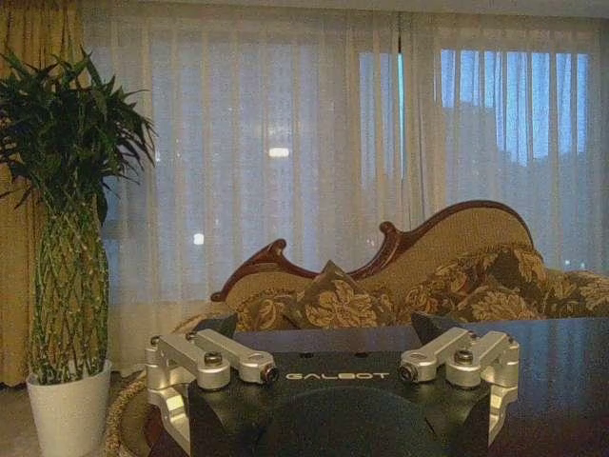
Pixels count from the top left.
Q1. Is the camera more than 5.8 m away from the spot at pixel (554, 76)?
[A] Yes
[B] No
A1. B

Q2. What's the range from the camera to the spot at pixel (348, 336)?
[A] 0.3 m
[B] 0.6 m
A2. B

Q3. how far away is the spot at pixel (31, 298) from the camera in this shot
[A] 3.2 m
[B] 2.2 m
A3. B

Q4. What's the distance from my viewpoint to the spot at pixel (587, 389)?
[A] 1.1 m
[B] 0.4 m
[C] 1.8 m
[D] 0.7 m
A4. B

Q5. Okay, the spot at pixel (442, 49) versus the spot at pixel (493, 255): which one's closer to the camera?
[A] the spot at pixel (442, 49)
[B] the spot at pixel (493, 255)
A5. B

Q6. What distance separates the spot at pixel (18, 371) from the camera?
[A] 2.2 m
[B] 0.9 m
[C] 1.4 m
[D] 3.5 m
A6. A

